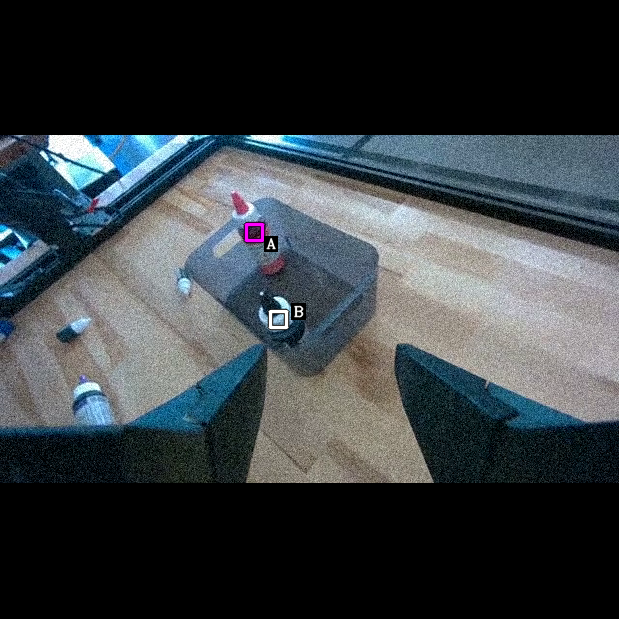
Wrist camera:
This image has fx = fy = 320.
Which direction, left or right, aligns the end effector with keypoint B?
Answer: left
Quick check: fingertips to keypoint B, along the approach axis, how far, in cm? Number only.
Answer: 14.6
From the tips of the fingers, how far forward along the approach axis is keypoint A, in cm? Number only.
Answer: 27.6
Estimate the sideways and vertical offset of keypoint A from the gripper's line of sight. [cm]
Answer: left by 7.5 / up by 0.9
